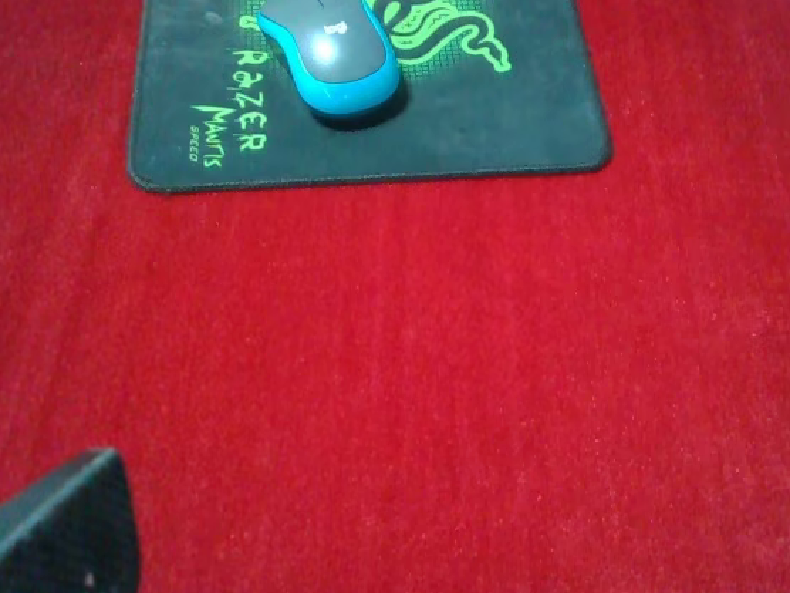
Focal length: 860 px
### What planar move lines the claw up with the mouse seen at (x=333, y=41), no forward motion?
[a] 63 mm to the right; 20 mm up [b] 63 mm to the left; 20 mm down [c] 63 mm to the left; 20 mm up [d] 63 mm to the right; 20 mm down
c

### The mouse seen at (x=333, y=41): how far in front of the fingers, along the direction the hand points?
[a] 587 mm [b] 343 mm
b

